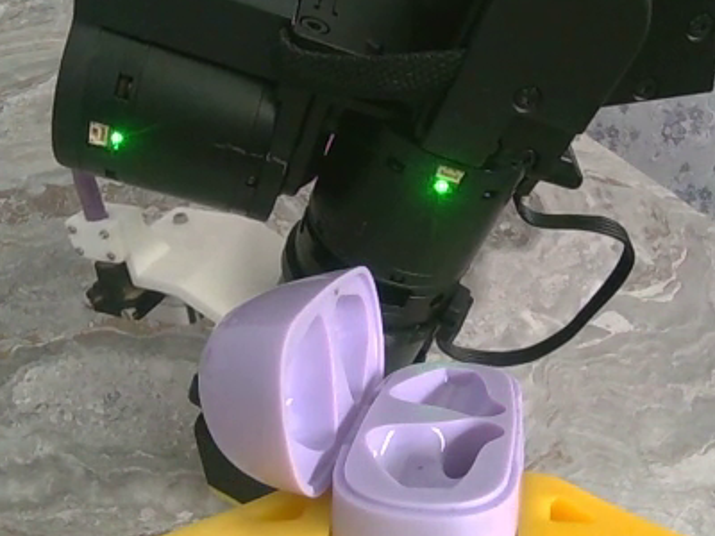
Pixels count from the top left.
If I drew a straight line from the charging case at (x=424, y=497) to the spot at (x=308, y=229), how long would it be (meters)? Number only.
0.163
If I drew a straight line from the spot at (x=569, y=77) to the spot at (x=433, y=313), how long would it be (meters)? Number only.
0.101
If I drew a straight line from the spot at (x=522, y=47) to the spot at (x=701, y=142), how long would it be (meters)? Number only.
0.629
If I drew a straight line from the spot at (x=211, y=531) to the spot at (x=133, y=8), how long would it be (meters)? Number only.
0.134
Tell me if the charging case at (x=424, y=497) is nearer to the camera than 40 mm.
No
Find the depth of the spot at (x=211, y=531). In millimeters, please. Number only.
75
